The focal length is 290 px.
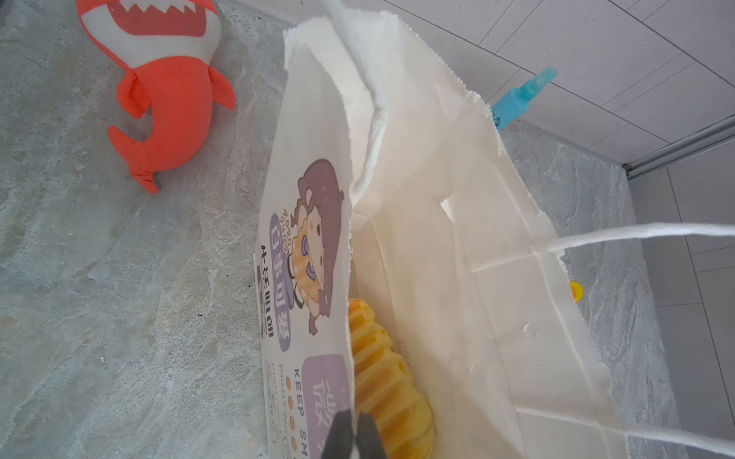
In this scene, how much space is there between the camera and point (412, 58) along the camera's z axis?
0.507ft

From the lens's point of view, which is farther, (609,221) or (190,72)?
(609,221)

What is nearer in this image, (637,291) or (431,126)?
(431,126)

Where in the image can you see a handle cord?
(670, 230)

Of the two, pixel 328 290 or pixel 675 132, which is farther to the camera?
pixel 675 132

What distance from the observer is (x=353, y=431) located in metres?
0.079

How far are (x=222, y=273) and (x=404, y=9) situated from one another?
475 mm

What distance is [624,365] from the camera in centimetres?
56.5

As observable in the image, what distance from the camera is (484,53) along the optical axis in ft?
1.852

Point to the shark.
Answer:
(159, 69)

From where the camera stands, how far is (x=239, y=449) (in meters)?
0.275

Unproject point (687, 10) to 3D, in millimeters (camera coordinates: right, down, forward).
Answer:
(464, -295, 494)

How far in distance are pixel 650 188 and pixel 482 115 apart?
90.8 cm

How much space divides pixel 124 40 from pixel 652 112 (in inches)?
34.49

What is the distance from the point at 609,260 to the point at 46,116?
0.921 metres

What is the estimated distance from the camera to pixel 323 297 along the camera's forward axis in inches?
4.58

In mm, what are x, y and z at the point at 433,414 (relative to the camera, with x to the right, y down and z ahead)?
(47, 125, 204)

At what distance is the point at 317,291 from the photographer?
0.121 meters

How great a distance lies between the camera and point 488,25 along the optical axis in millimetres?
525
